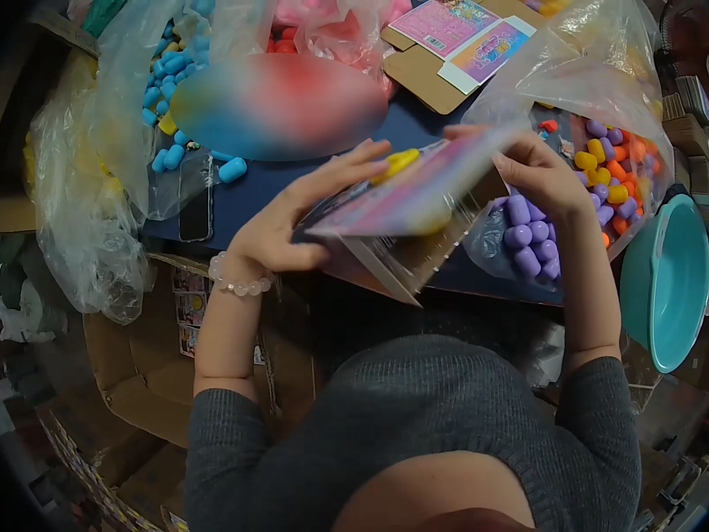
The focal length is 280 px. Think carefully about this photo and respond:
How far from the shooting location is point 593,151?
1.048ft

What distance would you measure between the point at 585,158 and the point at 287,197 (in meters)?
0.477

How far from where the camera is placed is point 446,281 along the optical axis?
38.5cm

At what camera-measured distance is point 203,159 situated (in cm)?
39.9

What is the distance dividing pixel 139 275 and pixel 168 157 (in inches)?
9.05

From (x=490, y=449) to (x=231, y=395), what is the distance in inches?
11.07

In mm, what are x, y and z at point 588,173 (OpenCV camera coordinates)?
(396, -155, 319)

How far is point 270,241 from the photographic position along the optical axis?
215mm

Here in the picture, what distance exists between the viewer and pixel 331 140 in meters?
0.375

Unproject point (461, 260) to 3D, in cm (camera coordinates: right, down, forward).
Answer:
(15.3, -0.7, 37.2)

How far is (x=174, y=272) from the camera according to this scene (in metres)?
0.904

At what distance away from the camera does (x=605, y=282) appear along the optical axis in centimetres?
20.6

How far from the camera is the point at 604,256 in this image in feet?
0.665

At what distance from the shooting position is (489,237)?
37.0 centimetres

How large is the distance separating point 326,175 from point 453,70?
298 mm

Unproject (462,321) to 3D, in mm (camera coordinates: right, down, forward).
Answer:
(184, 96, 437)
